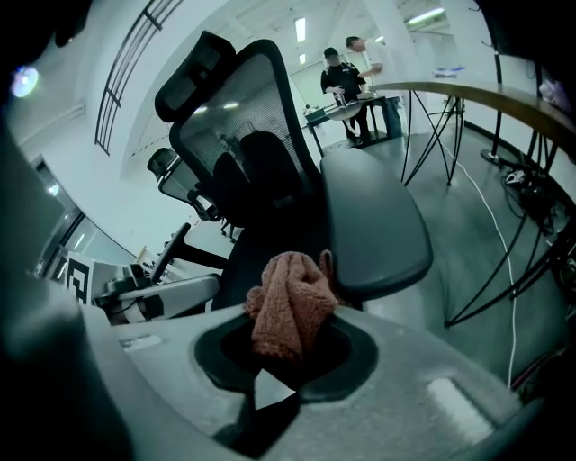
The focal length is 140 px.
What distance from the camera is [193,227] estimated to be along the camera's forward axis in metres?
3.398

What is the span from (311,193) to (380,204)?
0.351m

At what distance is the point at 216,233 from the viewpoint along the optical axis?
2.017 meters

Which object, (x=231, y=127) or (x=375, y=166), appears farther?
(x=231, y=127)

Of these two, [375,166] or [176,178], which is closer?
[375,166]

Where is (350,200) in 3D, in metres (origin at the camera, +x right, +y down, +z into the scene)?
(0.061, -0.033, 0.128)

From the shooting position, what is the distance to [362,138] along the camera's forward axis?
60.27 inches

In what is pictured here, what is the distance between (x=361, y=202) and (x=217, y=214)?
4.805 feet

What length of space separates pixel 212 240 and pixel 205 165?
5.757 feet

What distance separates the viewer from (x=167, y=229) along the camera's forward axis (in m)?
2.885

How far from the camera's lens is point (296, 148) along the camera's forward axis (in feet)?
1.132

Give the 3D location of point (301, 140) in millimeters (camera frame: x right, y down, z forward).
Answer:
(33, -252, 329)

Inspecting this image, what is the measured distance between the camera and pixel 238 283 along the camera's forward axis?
17.19 inches

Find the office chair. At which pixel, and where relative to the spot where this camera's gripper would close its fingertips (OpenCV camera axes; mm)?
(271, 194), offset (-58, -192, 359)

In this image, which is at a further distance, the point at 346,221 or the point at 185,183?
the point at 185,183

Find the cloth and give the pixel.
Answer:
(290, 302)

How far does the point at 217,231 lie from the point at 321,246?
2.106m

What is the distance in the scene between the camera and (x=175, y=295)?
9.4 cm

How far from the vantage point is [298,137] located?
1.069 ft
